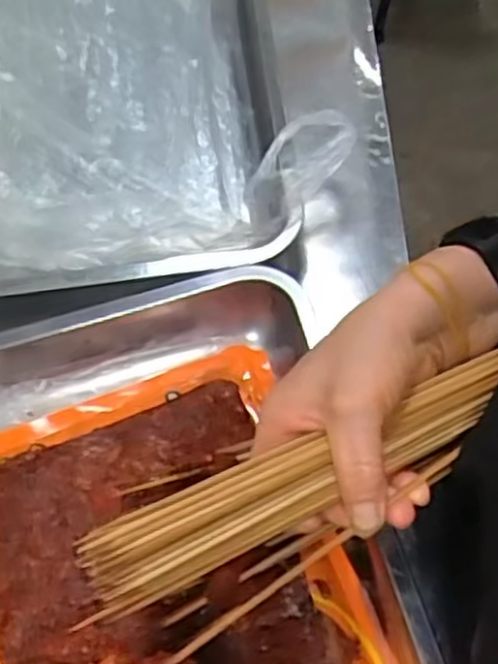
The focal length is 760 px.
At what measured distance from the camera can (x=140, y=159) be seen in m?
0.566

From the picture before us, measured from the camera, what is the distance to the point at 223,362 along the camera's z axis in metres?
0.492

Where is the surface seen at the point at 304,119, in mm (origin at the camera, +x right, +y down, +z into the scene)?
(38, -145, 510)

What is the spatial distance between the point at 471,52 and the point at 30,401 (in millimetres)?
1260

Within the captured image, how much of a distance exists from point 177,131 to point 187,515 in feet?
1.069

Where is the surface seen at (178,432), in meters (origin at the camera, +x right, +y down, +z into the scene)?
(-0.041, 0.059, 0.454)

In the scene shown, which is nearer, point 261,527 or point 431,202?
point 261,527

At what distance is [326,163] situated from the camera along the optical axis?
496mm

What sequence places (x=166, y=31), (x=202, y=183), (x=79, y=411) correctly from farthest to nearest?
(x=166, y=31) > (x=202, y=183) > (x=79, y=411)

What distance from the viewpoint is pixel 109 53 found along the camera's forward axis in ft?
1.994

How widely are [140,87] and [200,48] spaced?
0.186 ft

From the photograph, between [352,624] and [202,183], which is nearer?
[352,624]

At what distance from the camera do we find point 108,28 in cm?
61.8

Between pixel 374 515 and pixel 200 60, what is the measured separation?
39.2cm

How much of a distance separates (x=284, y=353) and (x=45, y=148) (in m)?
0.246

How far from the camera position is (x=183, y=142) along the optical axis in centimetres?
55.7

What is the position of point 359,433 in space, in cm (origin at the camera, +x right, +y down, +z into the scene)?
(4.8, 4.4, 32.9)

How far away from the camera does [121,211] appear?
0.507 metres

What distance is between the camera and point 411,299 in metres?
0.358

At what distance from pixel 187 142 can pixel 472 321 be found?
273 mm

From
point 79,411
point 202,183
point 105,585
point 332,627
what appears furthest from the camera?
point 202,183

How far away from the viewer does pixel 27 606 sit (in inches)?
16.71
